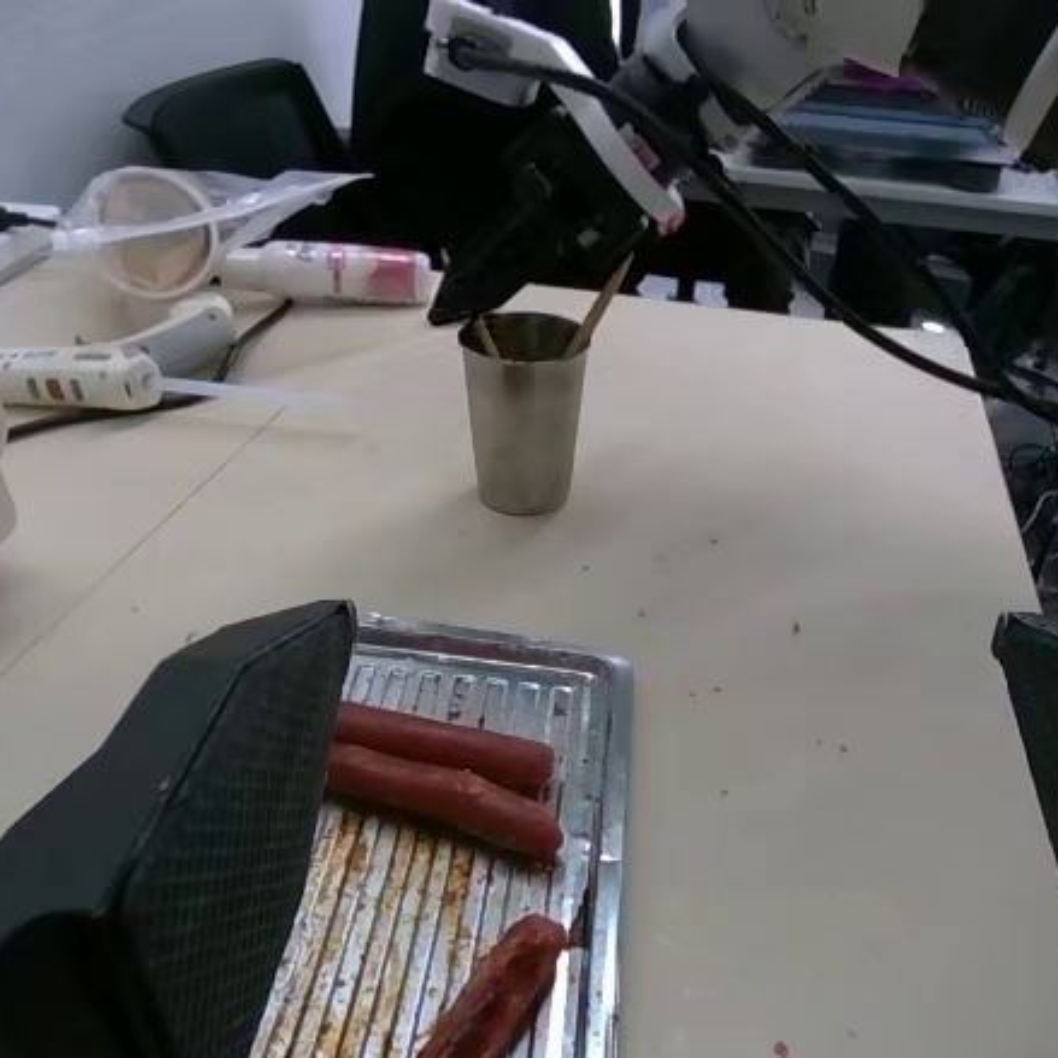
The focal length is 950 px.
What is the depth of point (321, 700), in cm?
9.2
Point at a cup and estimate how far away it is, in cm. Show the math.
Pixel: (521, 422)
Endpoints: (518, 317), (543, 511)
Span in pixels = √((543 − 518)² + (511 − 317)²) = 196 px
True span ≈ 9.3 cm
Distance from the camera = focal length × true span ÷ span in pixels = 950 × 9.3 ÷ 196 = 45.1 cm
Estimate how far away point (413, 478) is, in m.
0.486
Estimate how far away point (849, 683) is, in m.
0.368
